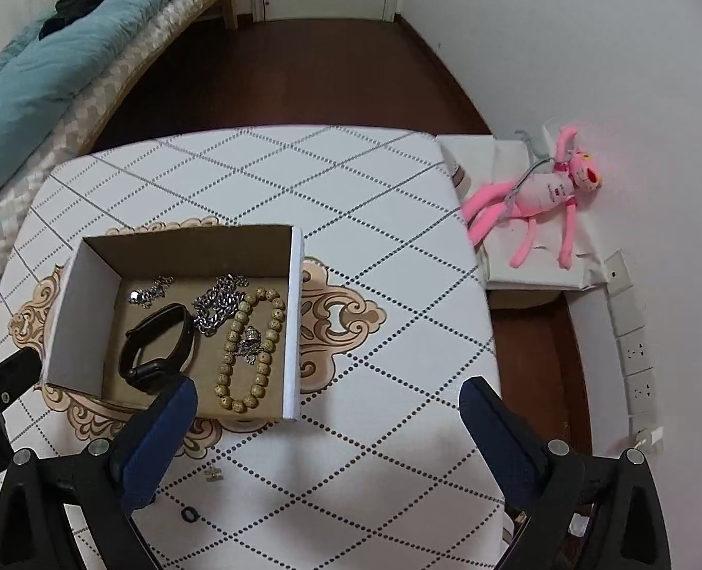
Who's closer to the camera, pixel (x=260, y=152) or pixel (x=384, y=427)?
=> Pixel (x=384, y=427).
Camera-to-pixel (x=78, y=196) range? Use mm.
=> 275 millimeters.
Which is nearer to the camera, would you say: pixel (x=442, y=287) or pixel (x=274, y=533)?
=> Pixel (x=274, y=533).
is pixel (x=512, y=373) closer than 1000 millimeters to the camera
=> Yes.
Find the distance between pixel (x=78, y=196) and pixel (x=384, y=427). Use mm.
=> 424 millimeters.
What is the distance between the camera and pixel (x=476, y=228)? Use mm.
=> 591 millimeters.
